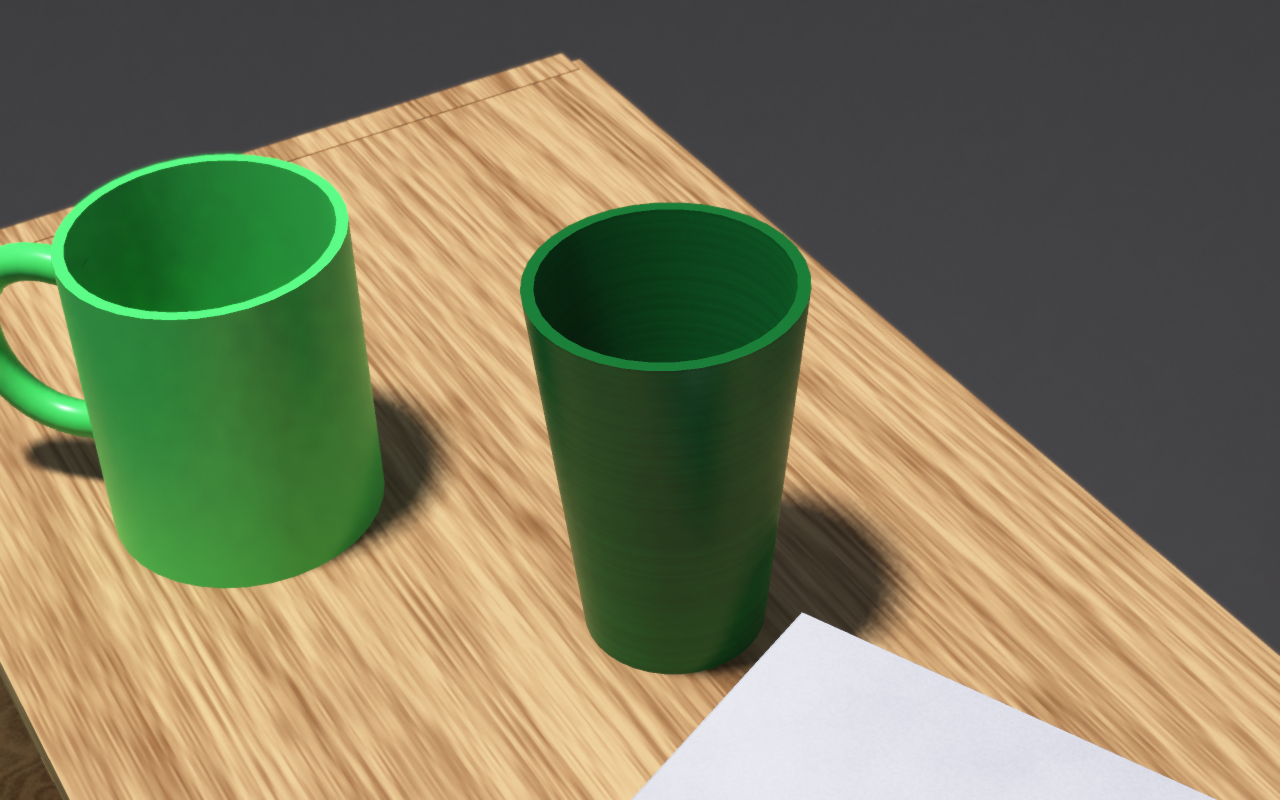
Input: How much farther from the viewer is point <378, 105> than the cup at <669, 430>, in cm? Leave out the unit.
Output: 280.6
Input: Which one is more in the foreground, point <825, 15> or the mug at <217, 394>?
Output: mug at <217, 394>
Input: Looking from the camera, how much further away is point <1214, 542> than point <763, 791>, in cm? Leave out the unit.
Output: 204.0
